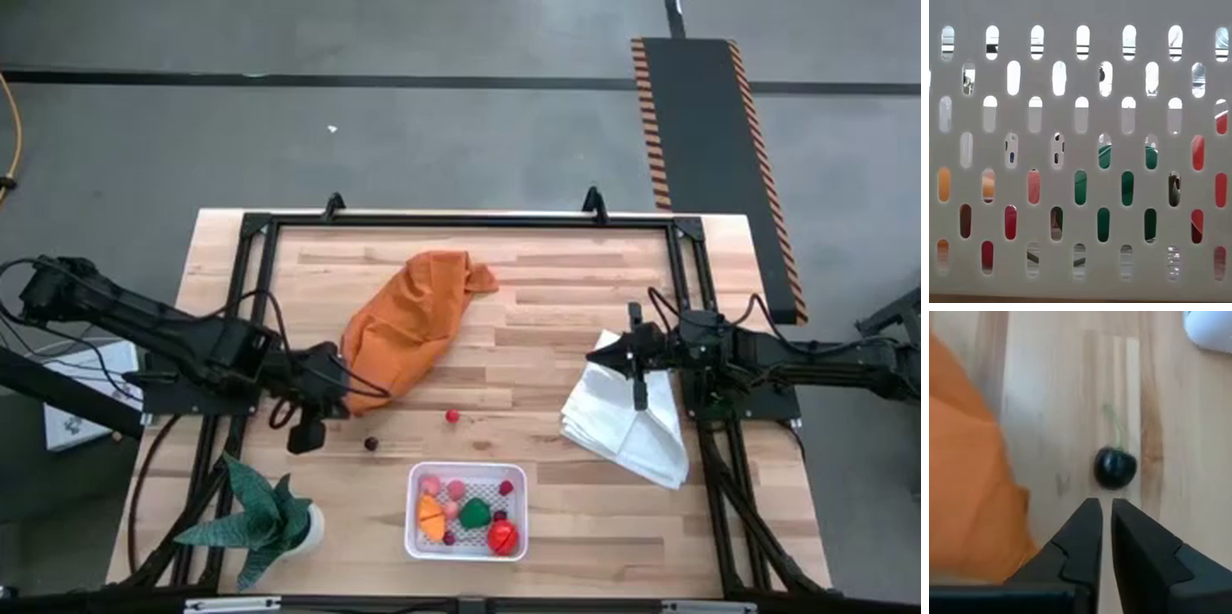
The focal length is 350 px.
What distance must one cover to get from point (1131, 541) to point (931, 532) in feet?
0.308

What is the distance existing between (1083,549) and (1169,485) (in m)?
0.161

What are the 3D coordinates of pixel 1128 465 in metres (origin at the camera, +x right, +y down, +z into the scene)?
(0.027, 0.002, 0.197)

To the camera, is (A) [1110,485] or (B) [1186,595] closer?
(B) [1186,595]

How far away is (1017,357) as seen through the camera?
0.691 feet

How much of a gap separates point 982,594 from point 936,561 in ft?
0.384

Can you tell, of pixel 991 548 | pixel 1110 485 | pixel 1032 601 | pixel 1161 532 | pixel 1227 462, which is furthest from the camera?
pixel 1227 462

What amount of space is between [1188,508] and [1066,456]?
86 millimetres

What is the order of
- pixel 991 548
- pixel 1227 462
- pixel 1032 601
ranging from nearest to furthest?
pixel 1032 601 < pixel 991 548 < pixel 1227 462

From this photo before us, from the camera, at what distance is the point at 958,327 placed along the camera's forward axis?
0.671 feet

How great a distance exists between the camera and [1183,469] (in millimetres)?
225

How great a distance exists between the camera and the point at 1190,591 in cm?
5.4

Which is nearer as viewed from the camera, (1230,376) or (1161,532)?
(1161,532)

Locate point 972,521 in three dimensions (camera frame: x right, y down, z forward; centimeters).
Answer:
(-4.5, 2.5, 14.4)

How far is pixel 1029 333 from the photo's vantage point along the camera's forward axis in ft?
0.705

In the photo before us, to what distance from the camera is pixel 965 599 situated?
0.111 ft

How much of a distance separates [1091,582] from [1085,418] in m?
0.163

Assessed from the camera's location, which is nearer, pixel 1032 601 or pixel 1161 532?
pixel 1032 601

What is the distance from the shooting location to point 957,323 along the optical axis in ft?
0.672

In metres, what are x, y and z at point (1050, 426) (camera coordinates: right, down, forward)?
(-0.018, -0.022, 0.208)

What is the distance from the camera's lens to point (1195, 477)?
226 mm

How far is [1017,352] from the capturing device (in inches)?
8.31

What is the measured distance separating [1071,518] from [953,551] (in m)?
0.074
